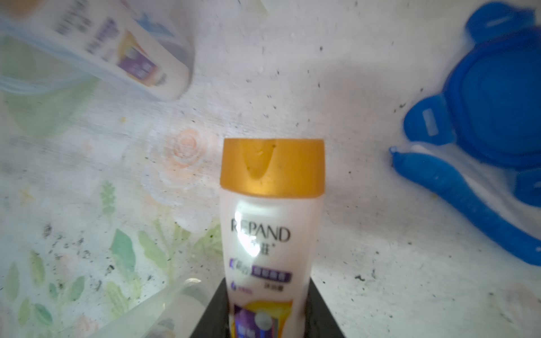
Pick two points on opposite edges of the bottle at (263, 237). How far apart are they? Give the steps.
Real size ~ 3.8 cm
Endpoints: (221, 237), (314, 239)
Size in pixels = sqrt((314 - 221)**2 + (239 - 237)**2) = 93 px
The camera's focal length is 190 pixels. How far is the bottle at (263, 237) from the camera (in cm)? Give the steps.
Depth = focal length * real size / size in pixels = 190 * 3.8 / 93 = 7.8 cm
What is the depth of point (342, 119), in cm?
15.5
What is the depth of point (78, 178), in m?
0.23
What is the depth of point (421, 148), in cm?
13.3
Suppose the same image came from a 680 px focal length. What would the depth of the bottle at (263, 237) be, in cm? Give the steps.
Depth = focal length * real size / size in pixels = 680 * 3.8 / 93 = 27.8 cm
